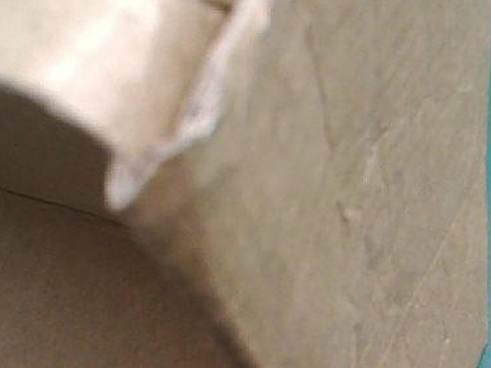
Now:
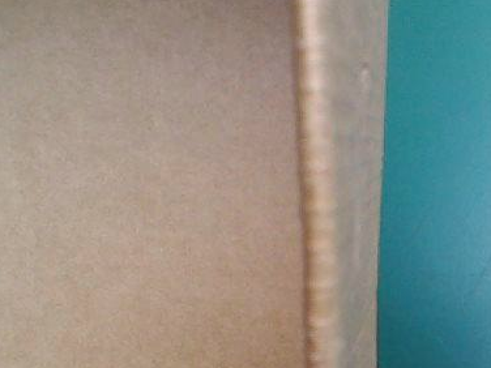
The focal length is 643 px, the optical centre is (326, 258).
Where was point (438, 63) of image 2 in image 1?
out of view
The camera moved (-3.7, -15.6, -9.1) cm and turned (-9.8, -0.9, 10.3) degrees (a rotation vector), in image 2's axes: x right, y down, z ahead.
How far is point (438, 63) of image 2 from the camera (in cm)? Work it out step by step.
Same point in image 1: out of view, so can't triangulate
Depth ≈ 41.3 cm
